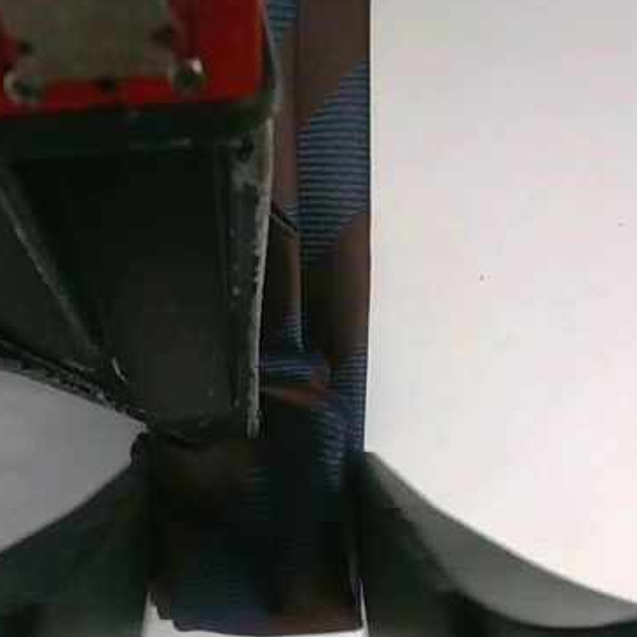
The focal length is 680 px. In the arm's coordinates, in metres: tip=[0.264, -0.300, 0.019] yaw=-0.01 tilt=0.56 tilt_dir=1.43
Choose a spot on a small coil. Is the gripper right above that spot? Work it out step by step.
Small coil: pixel (259, 548)
Where the gripper would land: (252, 468)
Error right in the picture: about 0.000 m
Error up in the picture: about -0.007 m
Picture right, in the arm's axes = (cos(yaw), sin(yaw)) = (cos(-0.01), sin(-0.01)) = (1.000, -0.010)
Picture up, in the arm's axes = (-sin(yaw), cos(yaw)) = (0.010, 1.000)
Move = error right * picture right + error up * picture up = 0.000 * (1.000, -0.010) + (-0.007) * (0.010, 1.000) = (0.000, -0.007) m
Target = tip + move = (0.264, -0.300) + (0.000, -0.007) = (0.264, -0.307) m
Length of the move = sqrt(0.000^2 + (-0.007)^2) = 0.007 m
Lined up (within 0.02 m)? 0.007 < 0.02, so yes
